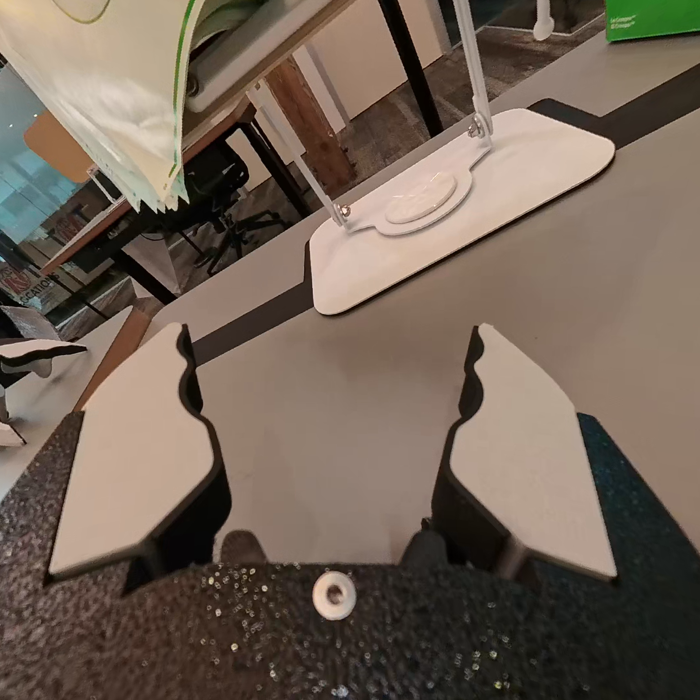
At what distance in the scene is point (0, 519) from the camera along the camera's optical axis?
0.195 feet

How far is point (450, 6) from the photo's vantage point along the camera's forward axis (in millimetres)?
2857

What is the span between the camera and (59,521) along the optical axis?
60 mm

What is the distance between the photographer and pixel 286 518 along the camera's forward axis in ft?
0.623

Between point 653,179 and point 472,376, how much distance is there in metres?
0.199

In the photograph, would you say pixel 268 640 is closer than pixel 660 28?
Yes

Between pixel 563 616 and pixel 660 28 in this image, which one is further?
pixel 660 28

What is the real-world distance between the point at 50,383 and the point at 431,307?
1.716 ft

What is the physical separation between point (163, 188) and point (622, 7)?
382 mm

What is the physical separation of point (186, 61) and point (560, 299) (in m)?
0.209

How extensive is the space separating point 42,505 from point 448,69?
349.0 cm

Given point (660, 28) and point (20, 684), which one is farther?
point (660, 28)

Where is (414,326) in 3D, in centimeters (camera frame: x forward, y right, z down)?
(23.1, 4.0, -1.5)

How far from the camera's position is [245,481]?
22.0 centimetres

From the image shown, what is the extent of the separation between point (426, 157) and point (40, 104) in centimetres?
429.5

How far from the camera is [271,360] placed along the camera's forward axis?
0.949 feet

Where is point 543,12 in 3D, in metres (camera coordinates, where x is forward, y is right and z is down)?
(0.206, 0.108, -0.190)

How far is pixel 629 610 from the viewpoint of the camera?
0.055 meters

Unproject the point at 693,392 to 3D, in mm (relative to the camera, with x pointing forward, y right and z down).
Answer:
(138, 123, 15)

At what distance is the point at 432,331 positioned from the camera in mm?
220

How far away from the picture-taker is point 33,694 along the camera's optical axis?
0.041 m
